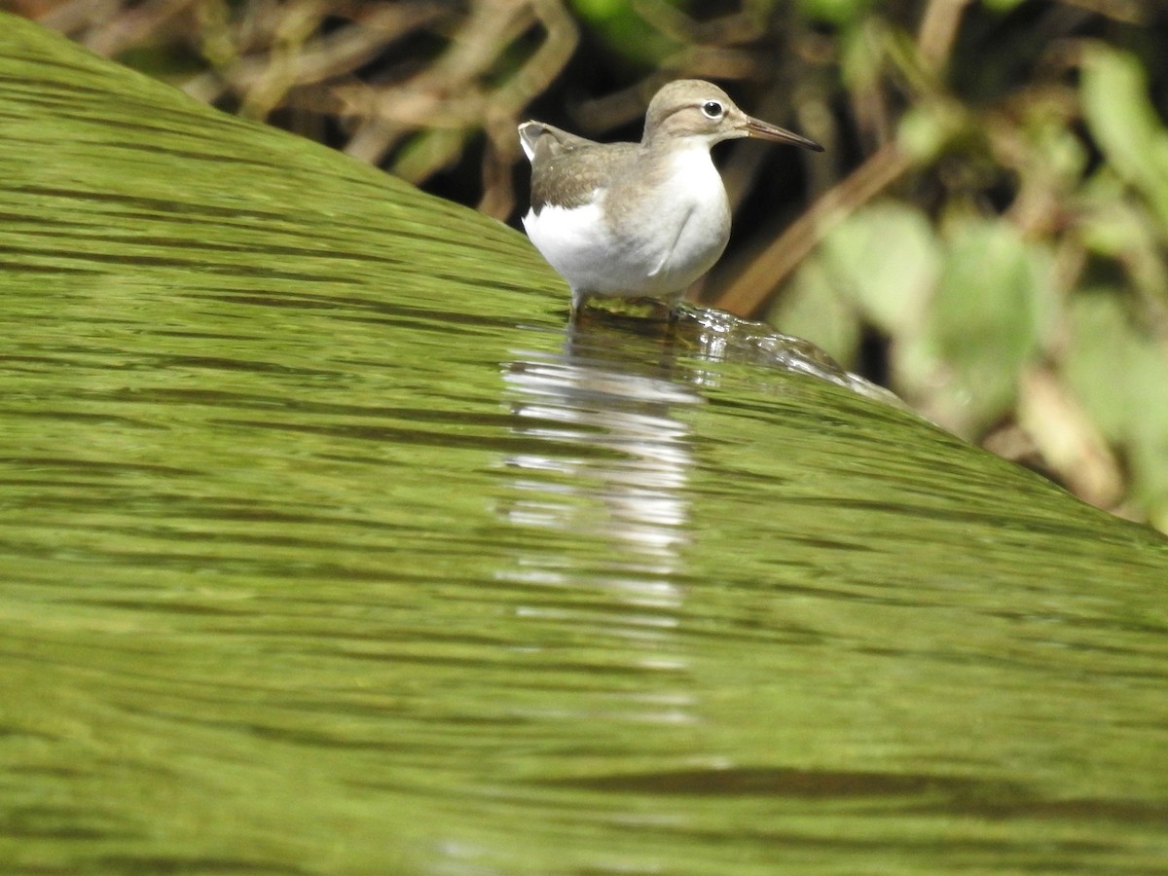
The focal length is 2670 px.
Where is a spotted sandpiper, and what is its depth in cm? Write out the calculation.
Position in the image: (638, 197)
Opposite edges: (544, 257), (757, 119)
Size in the image = √((757 − 544)² + (257 − 119)²) = 254 px
Actual size ≈ 8.0 cm
Depth = focal length × actual size ÷ size in the image = 2670 × 8.0 ÷ 254 = 84.1 cm
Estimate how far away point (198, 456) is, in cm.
58.3
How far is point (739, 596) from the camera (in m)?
0.551
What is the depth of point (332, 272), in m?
0.701
